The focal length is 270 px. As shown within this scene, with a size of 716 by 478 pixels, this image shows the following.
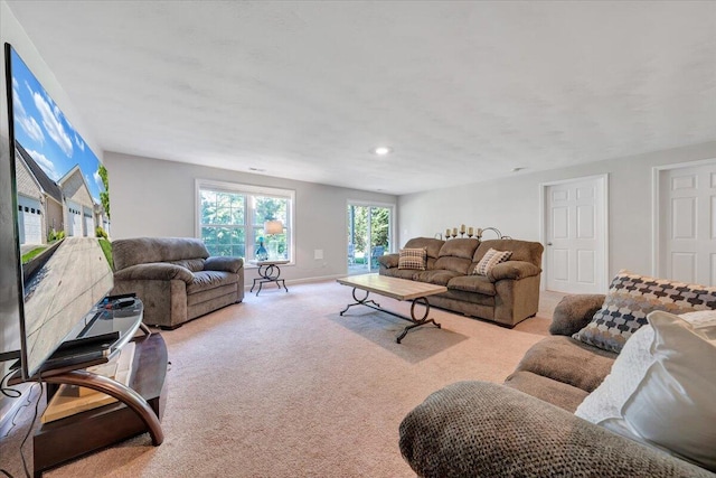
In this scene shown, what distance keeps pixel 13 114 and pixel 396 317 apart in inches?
125

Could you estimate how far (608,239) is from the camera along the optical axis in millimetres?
4098

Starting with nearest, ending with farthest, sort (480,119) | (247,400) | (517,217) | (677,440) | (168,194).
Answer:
(677,440), (247,400), (480,119), (168,194), (517,217)

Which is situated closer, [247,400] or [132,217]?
[247,400]

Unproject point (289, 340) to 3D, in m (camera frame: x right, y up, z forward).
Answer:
(-0.65, -0.96, 2.58)

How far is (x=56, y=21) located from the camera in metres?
1.47

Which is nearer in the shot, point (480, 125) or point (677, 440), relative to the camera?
point (677, 440)

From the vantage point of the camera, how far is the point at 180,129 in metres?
2.96

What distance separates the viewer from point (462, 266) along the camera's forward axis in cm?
397

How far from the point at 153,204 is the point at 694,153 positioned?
24.0 ft

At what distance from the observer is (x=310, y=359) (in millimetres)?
2201

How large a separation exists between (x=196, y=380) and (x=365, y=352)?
1255 millimetres

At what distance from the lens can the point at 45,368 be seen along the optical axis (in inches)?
42.4

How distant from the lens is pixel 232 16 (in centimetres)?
143

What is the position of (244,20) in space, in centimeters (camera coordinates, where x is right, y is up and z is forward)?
(-61, 117, 147)

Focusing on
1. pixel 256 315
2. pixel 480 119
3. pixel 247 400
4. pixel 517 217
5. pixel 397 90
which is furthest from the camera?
pixel 517 217

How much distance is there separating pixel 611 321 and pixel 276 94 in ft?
8.61

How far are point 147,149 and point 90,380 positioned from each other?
137 inches

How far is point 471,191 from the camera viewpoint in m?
5.77

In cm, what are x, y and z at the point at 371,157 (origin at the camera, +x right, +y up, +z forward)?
(20, 118, 396)

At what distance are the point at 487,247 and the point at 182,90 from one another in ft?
12.7

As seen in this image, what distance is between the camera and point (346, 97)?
89.7 inches

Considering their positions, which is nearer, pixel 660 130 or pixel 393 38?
pixel 393 38
